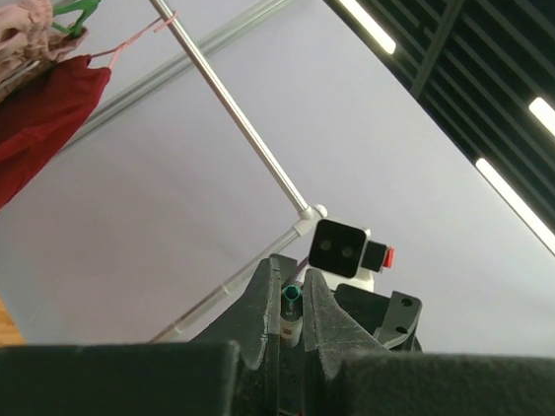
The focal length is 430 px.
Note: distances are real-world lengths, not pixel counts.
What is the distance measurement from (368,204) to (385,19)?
1939 millimetres

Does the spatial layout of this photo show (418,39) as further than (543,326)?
Yes

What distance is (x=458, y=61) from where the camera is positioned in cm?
215.0

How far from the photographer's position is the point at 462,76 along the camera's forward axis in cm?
220.1

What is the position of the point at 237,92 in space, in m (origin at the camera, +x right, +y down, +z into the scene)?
(-0.089, -0.258, 0.966)

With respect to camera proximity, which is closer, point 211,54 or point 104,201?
point 104,201

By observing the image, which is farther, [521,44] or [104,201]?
[521,44]

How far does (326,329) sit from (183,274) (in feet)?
2.705

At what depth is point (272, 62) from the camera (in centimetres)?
98.1

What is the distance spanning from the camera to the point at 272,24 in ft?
3.310

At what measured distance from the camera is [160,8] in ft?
2.017

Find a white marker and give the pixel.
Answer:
(292,296)

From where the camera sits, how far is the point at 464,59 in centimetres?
211.5

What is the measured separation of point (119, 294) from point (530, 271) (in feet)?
2.755

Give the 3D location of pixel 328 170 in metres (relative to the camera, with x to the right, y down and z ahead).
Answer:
(0.110, -0.080, 0.909)

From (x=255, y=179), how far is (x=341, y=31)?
0.408 metres

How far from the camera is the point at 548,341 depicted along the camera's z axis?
31.42 inches

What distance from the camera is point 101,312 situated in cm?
86.7
